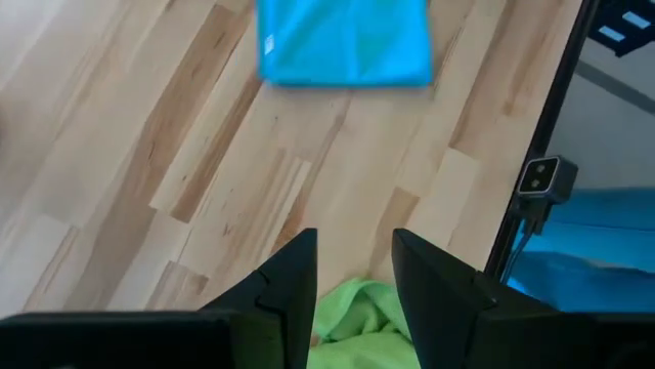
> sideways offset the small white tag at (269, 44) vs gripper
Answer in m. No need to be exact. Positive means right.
-0.08
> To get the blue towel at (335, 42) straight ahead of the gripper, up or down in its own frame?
up
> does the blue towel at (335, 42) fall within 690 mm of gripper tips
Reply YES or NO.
YES
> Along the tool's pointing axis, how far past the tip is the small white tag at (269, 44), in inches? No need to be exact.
12
